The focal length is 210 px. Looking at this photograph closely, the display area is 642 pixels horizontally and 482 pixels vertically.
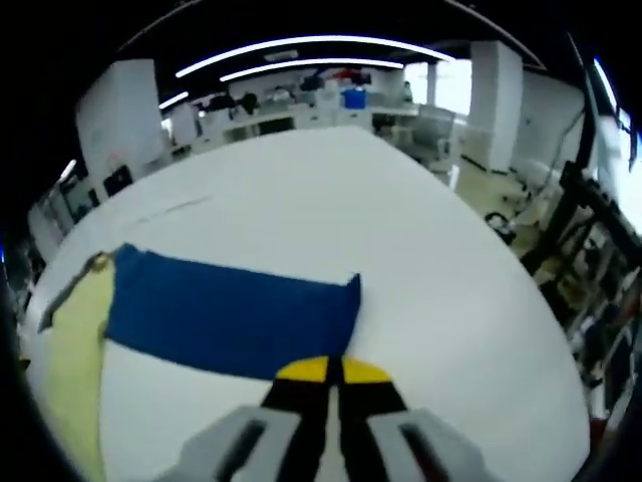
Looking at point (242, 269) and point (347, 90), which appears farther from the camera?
point (347, 90)

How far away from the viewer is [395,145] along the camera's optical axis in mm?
1843

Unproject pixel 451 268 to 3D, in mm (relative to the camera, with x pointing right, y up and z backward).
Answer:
(127, -9, -195)

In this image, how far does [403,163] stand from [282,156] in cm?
31.2

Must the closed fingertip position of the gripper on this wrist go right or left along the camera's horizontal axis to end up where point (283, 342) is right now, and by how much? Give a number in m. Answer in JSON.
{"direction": "left", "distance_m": 0.047}

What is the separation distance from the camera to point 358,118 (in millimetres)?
1856

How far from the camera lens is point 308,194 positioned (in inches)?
12.75

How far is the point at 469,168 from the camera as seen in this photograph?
2709mm

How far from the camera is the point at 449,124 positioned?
1.631 m

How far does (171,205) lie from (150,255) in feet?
0.649

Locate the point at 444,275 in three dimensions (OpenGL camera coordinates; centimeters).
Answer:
(11.5, -1.6, -19.0)

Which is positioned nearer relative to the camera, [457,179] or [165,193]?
[165,193]

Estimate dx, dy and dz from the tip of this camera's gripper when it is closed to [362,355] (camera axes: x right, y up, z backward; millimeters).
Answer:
(12, -15, -14)

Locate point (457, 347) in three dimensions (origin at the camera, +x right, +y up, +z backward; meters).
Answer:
(0.102, -0.070, -0.136)

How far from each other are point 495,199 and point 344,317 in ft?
9.175

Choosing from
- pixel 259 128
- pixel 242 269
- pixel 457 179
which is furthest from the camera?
pixel 259 128

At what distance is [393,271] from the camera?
199 mm

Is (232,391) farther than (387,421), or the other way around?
(232,391)

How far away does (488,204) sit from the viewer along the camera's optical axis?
1.836 m

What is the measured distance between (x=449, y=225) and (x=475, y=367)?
0.189 metres

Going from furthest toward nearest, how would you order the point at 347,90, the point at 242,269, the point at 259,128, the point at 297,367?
the point at 259,128 > the point at 347,90 > the point at 242,269 > the point at 297,367

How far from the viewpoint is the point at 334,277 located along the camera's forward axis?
197 mm

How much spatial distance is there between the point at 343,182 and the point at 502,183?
11.626ft

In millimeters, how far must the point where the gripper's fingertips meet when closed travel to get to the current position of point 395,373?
43

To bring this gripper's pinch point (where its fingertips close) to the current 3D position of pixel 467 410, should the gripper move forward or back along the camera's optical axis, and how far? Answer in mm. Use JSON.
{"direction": "back", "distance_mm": 30}

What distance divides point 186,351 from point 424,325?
0.206m

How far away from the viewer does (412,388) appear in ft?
0.392
